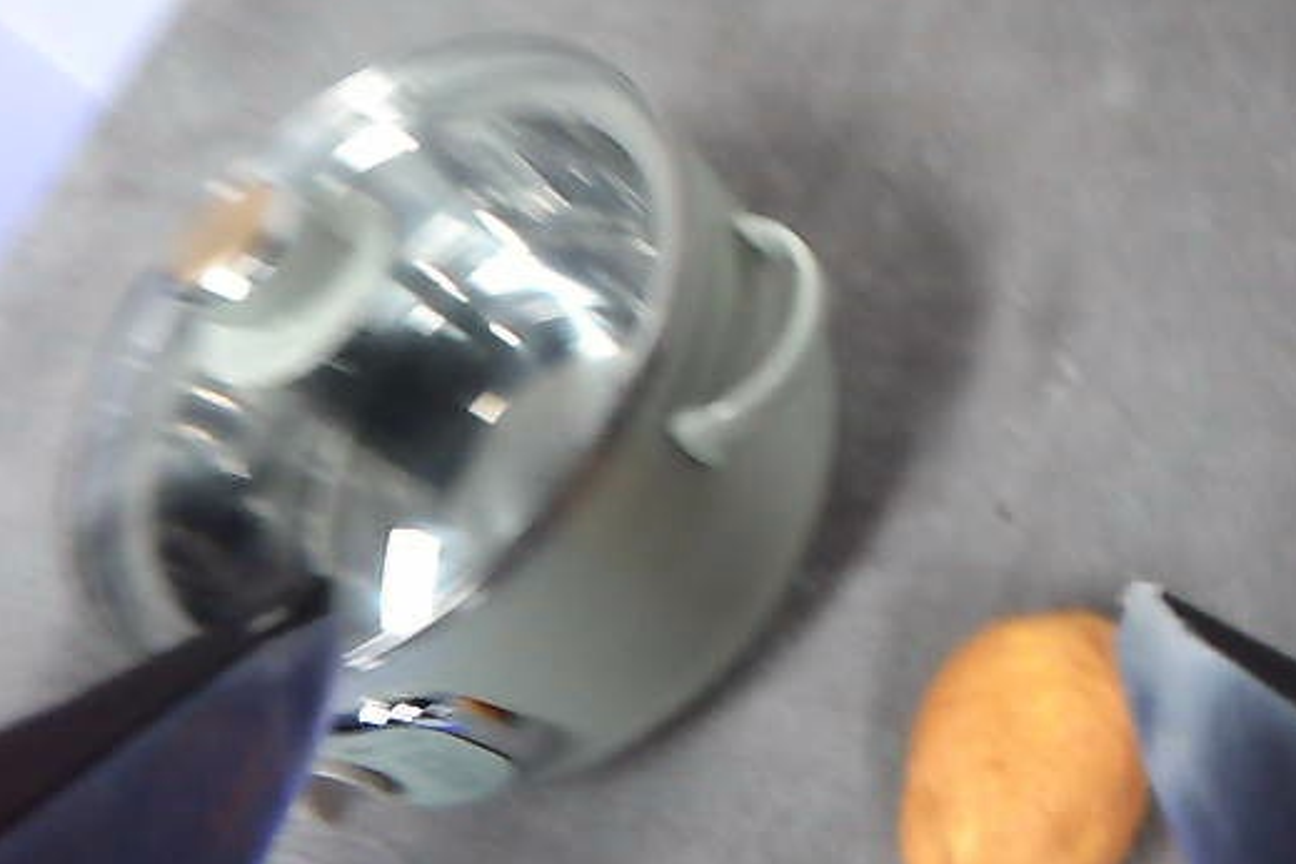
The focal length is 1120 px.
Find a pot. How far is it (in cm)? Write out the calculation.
Position in the image: (615, 593)
Endpoints: (198, 204), (717, 680)
Size in pixels = √((717 − 198)² + (680 − 204)²) = 704 px
Physical size ≈ 21.5 cm
Distance = focal length × physical size ÷ size in pixels = 1120 × 21.5 ÷ 704 = 34.2 cm
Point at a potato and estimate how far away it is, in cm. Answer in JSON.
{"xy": [1025, 780], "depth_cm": 28.0}
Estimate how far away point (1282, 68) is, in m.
0.41
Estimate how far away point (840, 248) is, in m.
0.47
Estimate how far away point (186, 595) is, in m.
0.38
